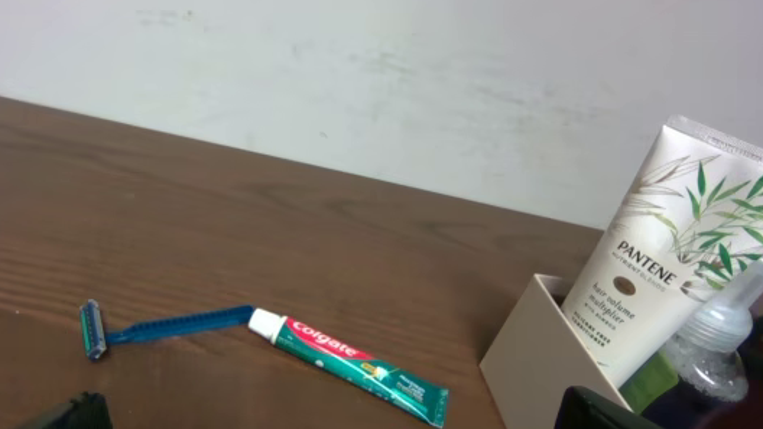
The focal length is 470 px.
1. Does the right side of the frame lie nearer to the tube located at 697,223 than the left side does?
yes
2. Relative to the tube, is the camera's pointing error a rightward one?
no
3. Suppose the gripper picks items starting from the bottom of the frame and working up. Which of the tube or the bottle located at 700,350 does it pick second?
the tube
